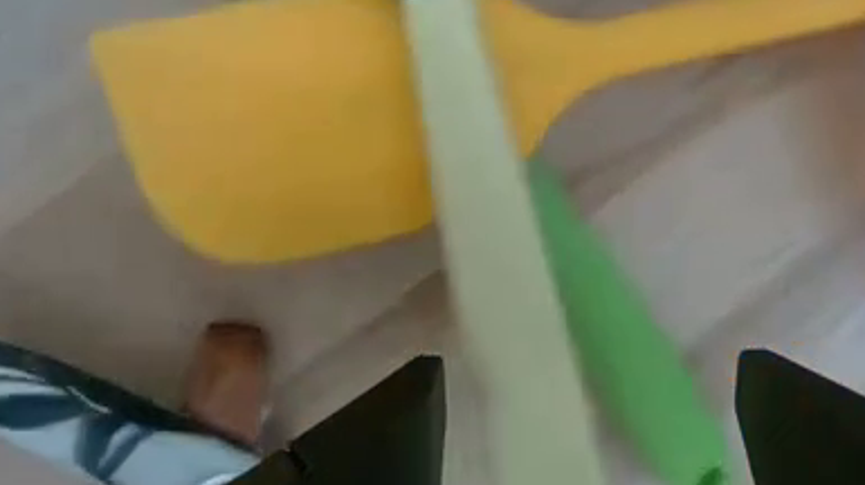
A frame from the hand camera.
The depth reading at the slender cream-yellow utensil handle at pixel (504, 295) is 9.7 centimeters.
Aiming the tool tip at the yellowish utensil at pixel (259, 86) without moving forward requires 4.4 centimeters to the left and 4.3 centimeters up.
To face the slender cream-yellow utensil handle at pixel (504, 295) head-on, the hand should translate 1.2 centimeters to the left and 1.7 centimeters up.
